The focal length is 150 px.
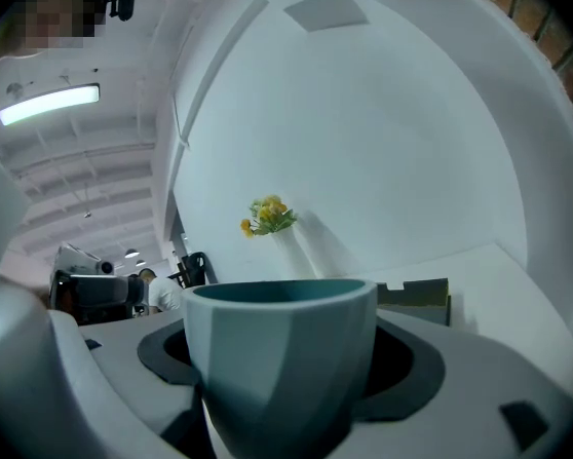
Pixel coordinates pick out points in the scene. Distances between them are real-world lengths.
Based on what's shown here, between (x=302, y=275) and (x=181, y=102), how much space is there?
66.41 inches

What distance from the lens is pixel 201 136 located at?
3.069ft

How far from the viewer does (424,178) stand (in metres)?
0.296

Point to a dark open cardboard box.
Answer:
(424, 298)

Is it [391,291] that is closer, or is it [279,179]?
[391,291]

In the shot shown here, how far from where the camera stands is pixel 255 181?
68.8 centimetres

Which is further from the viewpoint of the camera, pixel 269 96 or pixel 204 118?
pixel 204 118

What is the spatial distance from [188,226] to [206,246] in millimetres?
538

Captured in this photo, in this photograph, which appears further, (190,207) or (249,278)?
(190,207)

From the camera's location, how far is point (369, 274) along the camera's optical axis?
0.449 metres

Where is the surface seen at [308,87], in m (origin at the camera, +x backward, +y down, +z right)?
(-0.403, -0.471, 0.075)

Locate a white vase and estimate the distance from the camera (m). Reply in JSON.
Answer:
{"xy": [293, 253], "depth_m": 0.477}

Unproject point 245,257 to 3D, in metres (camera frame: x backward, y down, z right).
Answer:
(-0.927, 0.171, -0.248)

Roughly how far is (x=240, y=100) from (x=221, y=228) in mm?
803

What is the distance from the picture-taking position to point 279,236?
1.556ft

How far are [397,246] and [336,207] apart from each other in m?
0.217

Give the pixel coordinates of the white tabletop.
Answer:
(516, 290)

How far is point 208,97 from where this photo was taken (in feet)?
2.534

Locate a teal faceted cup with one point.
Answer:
(279, 361)

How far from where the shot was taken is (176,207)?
2378 millimetres

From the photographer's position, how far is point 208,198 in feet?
3.514
